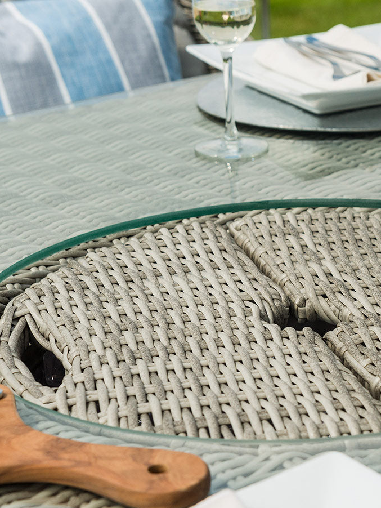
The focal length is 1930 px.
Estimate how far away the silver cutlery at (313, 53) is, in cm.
177.5
